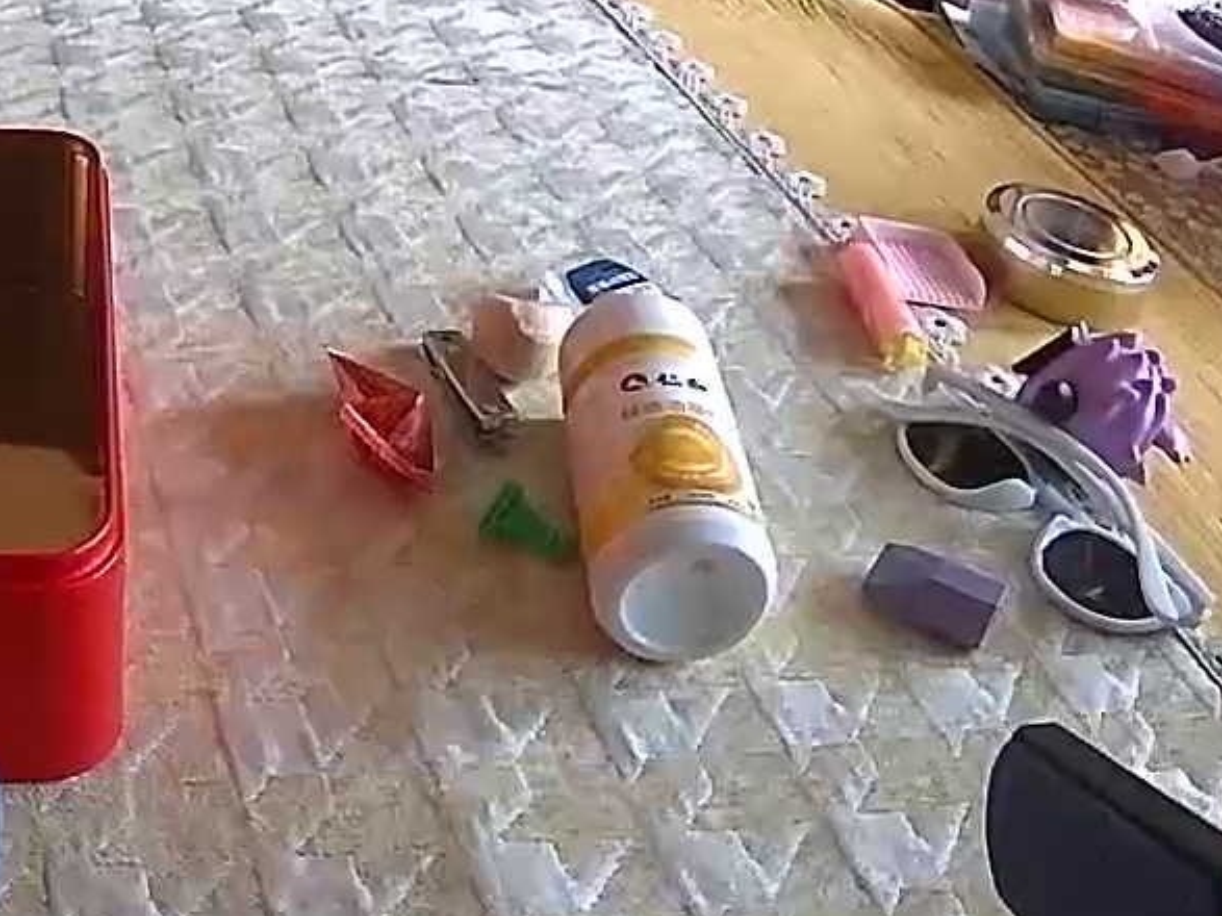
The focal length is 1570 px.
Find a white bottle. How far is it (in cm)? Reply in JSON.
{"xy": [665, 475], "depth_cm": 37.0}
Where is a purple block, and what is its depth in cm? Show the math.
Position in the image: (931, 590)
Edge pixels: (873, 561), (990, 620)
Apparent size = √((990 - 873)² + (620 - 561)²) = 131 px
True size ≈ 3.6 cm
Distance from the camera = focal length · true size / apparent size = 1570 · 3.6 / 131 = 43.1 cm
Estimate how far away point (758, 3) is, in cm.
80.0
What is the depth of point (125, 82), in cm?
59.7
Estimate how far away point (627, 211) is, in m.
0.575
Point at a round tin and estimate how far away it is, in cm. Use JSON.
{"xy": [1077, 252], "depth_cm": 56.8}
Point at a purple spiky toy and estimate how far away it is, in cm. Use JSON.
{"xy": [1108, 398], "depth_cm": 45.0}
